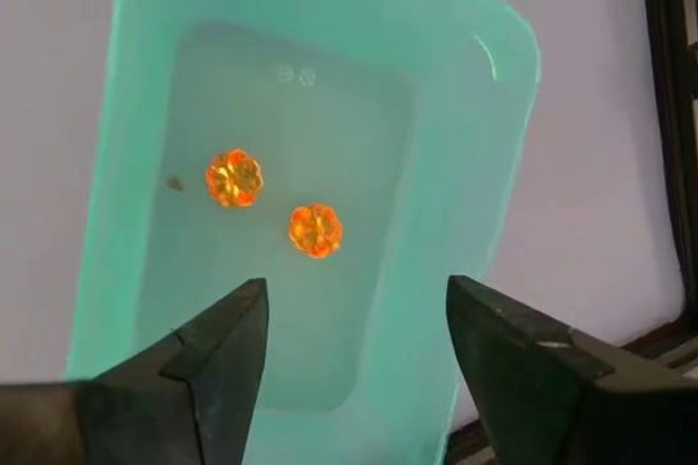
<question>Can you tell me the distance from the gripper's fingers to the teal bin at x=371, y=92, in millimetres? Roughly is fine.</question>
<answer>115 mm</answer>
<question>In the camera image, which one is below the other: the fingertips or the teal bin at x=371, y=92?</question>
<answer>the fingertips</answer>
